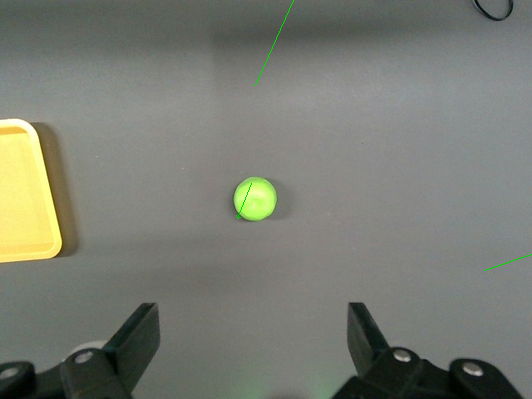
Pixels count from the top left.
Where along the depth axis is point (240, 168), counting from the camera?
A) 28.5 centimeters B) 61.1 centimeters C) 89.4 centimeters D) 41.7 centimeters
B
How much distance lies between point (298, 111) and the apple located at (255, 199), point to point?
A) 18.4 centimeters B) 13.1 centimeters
A
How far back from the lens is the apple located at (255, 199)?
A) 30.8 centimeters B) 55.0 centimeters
B
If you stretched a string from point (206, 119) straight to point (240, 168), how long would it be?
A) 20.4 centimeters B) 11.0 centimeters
B
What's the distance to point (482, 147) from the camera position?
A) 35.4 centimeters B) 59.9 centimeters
B
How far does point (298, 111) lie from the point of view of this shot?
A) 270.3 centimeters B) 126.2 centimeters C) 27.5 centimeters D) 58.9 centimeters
D
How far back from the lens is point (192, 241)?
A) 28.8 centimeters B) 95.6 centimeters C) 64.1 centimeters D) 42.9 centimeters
C
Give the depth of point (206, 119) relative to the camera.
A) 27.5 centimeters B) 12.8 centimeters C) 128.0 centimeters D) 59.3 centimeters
D
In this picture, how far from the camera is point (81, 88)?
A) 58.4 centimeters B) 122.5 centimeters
A
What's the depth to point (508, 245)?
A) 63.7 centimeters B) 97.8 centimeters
A
